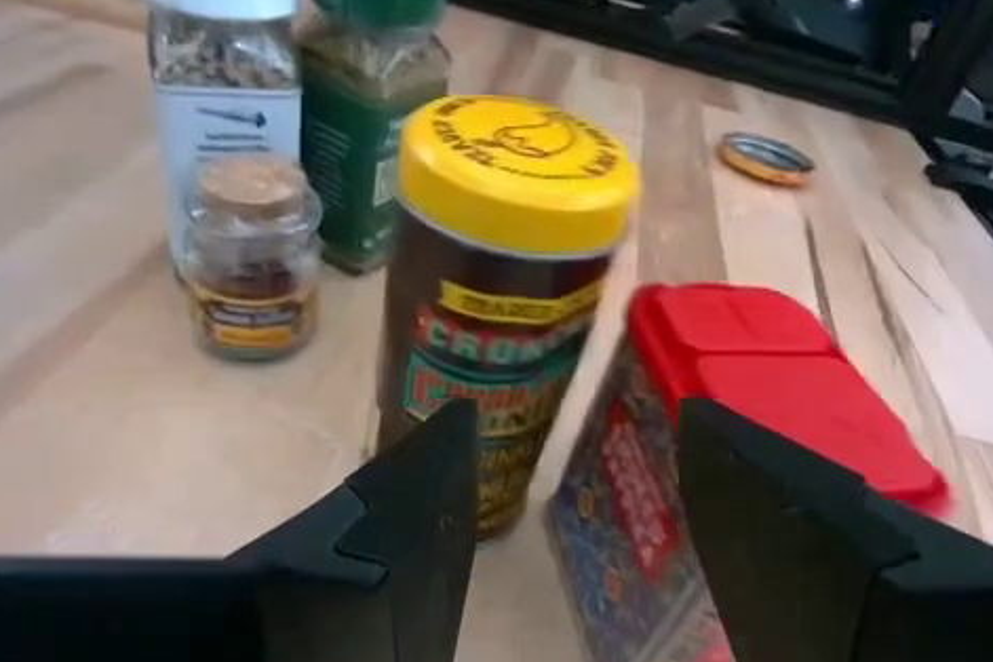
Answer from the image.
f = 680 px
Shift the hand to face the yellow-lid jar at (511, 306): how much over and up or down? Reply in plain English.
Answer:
I'd say 0.8cm to the left and 0.9cm up.
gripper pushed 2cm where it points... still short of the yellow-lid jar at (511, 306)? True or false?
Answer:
true
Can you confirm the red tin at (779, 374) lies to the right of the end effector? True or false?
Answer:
true
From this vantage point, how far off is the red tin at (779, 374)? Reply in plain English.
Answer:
13.8cm from the camera.
